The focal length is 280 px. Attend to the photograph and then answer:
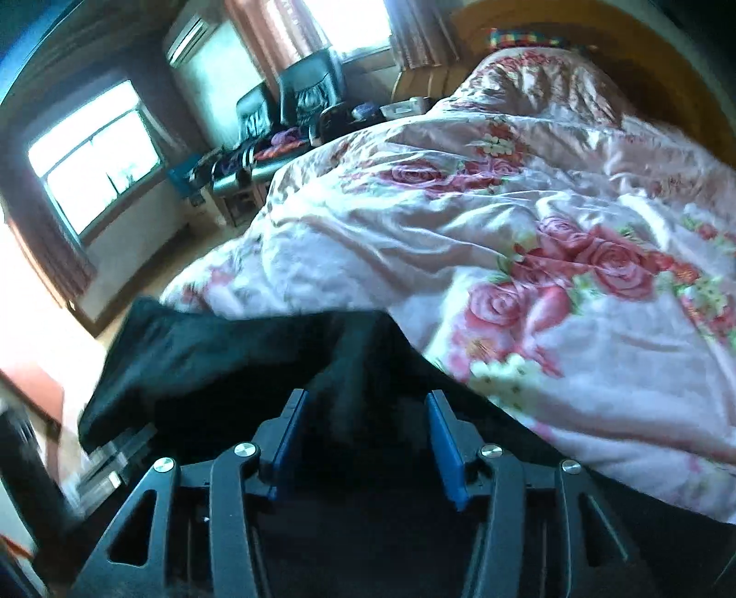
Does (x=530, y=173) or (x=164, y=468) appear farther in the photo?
(x=530, y=173)

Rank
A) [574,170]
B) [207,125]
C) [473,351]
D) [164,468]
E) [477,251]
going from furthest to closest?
[207,125] → [574,170] → [477,251] → [473,351] → [164,468]

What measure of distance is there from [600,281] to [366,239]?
220 millimetres

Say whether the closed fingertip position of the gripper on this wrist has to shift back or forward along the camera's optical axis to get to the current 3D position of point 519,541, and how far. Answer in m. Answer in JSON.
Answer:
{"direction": "back", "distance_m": 0.090}

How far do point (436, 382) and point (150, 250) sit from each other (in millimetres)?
3405

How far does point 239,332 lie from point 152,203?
3.35 metres

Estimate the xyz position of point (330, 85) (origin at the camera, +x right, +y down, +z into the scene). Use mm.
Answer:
(-223, -1498, 1329)

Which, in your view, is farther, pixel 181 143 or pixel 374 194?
pixel 181 143

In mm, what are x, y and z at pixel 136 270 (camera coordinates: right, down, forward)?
(-2500, -557, 2312)

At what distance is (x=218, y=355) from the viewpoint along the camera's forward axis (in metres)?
0.18

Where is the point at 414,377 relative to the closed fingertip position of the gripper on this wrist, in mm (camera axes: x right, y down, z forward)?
(26, -5, 23)

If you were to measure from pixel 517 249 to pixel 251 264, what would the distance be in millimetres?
270

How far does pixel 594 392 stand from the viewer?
0.13m

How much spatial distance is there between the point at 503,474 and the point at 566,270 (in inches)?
8.14

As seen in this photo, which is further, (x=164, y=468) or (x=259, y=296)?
(x=259, y=296)

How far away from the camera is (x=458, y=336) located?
19.5 centimetres

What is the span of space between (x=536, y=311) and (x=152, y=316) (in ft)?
1.14

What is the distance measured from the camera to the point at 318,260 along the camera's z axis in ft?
0.87

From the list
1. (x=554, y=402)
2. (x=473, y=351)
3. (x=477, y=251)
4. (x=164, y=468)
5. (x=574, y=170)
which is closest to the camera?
(x=164, y=468)

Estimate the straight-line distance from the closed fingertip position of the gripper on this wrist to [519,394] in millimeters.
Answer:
97

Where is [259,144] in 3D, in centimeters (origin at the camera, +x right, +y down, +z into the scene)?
(-73.1, -121.7, 157.5)

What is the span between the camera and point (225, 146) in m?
2.29

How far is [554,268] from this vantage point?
0.658 feet

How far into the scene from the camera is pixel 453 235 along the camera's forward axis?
24.9 cm

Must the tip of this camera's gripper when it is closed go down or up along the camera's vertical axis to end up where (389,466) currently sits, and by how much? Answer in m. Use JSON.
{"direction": "down", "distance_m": 0.031}

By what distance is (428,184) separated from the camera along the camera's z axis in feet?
1.06

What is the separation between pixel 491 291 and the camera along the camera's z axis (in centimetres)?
20.5
